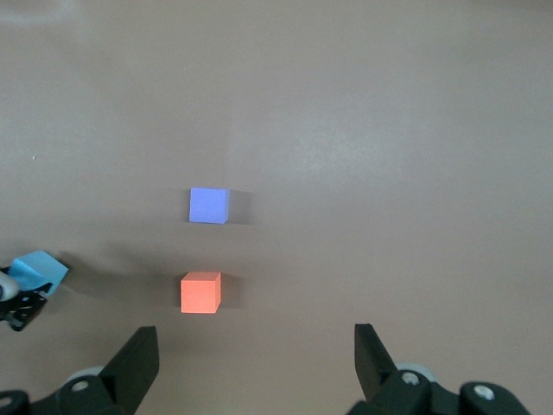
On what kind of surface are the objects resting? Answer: They are resting on a plain, smooth, greyish surface.
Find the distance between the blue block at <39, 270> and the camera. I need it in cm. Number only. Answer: 57.7
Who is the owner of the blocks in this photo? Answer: The photo cannot tell.
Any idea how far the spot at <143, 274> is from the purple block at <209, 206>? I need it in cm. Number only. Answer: 21.4
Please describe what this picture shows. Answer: The picture shows an orange block and a violet-blue block lying on a plain surface, with a light blue object at the left edge and black gripper parts along the bottom.
